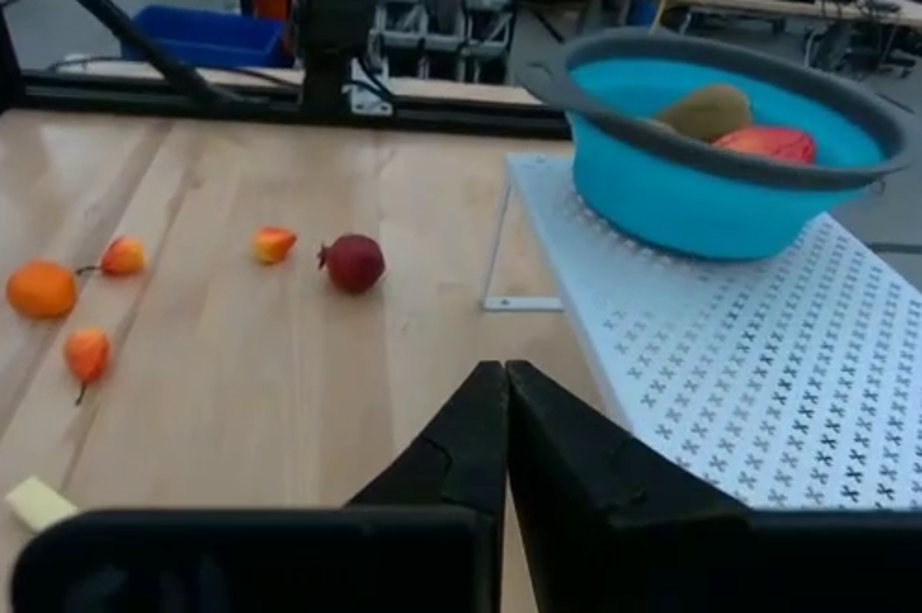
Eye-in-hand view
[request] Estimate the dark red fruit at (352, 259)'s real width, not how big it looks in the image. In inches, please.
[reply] Around 1.8in across.
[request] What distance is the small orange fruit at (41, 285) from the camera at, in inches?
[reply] It's 17.0in away.
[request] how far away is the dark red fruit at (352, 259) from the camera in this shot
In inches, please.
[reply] Maybe 19.1in.
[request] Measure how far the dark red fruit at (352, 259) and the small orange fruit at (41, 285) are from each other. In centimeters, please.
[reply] Around 22.4cm, point to point.
